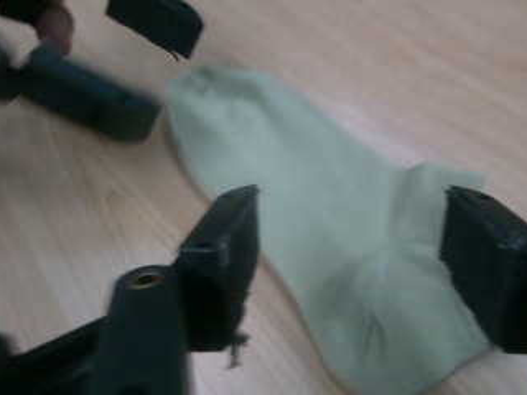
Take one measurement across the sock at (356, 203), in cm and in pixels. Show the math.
Real size ≈ 17.2 cm
Endpoints: (264, 75), (467, 359)
Apparent size = √((467 - 264)² + (359 - 75)²) = 349 px
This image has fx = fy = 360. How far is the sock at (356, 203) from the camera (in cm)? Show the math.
Distance = focal length · real size / apparent size = 360 · 17.2 / 349 = 17.7 cm
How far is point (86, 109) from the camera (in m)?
0.129
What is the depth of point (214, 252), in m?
0.069
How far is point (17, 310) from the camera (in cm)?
16.7
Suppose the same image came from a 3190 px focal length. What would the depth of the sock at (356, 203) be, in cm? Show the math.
Distance = focal length · real size / apparent size = 3190 · 17.2 / 349 = 157.2 cm
